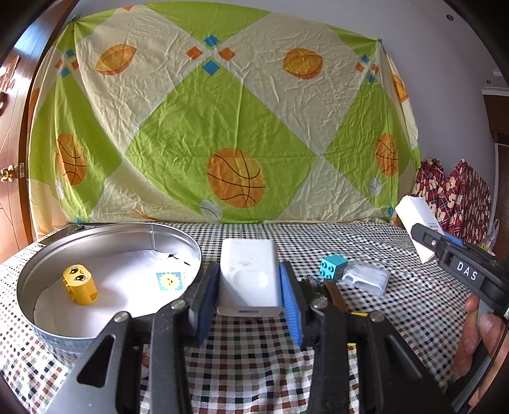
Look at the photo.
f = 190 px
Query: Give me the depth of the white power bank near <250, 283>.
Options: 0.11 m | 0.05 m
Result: 0.11 m
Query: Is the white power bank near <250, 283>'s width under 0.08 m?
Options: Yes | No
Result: Yes
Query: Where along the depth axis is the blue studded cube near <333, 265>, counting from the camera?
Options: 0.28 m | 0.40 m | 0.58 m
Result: 0.28 m
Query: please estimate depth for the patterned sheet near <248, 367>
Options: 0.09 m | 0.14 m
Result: 0.14 m
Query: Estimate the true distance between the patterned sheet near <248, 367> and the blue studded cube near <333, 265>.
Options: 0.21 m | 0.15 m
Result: 0.21 m
